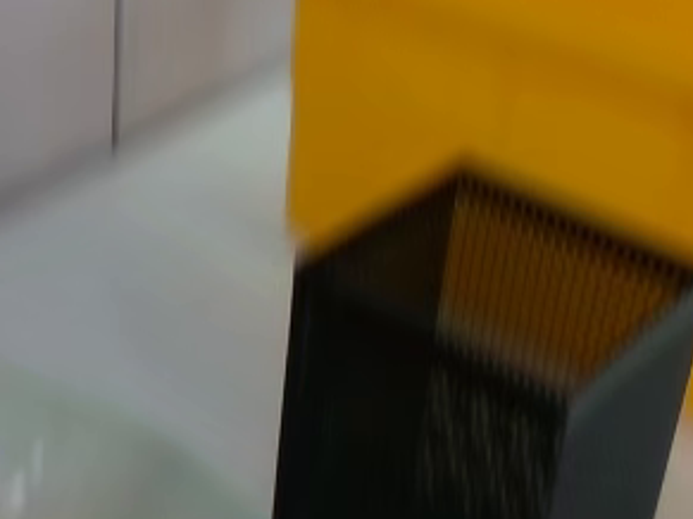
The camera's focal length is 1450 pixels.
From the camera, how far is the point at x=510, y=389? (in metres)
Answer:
0.308
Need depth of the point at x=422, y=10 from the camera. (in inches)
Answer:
18.6
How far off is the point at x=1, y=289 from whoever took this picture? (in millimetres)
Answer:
513
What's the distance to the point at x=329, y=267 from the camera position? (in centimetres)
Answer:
34.3
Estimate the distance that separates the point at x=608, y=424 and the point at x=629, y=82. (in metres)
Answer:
0.147
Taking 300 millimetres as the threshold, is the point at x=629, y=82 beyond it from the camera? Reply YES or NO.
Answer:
YES
